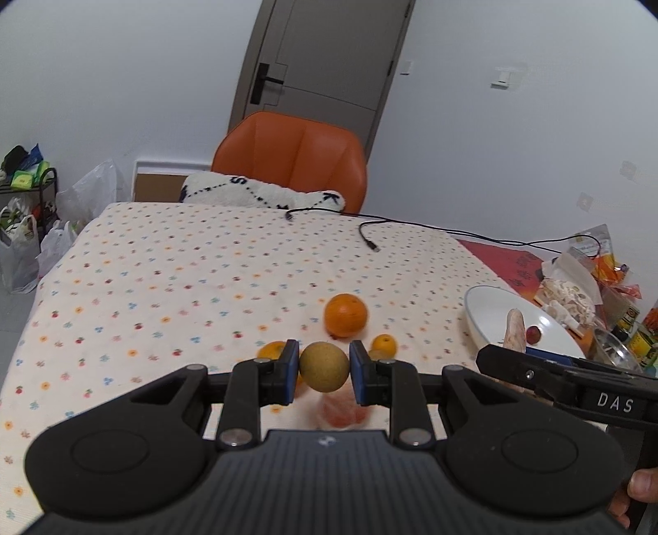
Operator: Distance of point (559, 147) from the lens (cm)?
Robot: around 76.9 cm
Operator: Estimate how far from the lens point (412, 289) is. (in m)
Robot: around 0.410 m
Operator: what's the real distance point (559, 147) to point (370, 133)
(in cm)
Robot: around 122.5 cm
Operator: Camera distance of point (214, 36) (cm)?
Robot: around 113.6 cm
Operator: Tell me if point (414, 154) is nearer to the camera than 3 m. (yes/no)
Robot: yes
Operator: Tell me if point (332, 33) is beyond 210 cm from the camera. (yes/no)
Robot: no
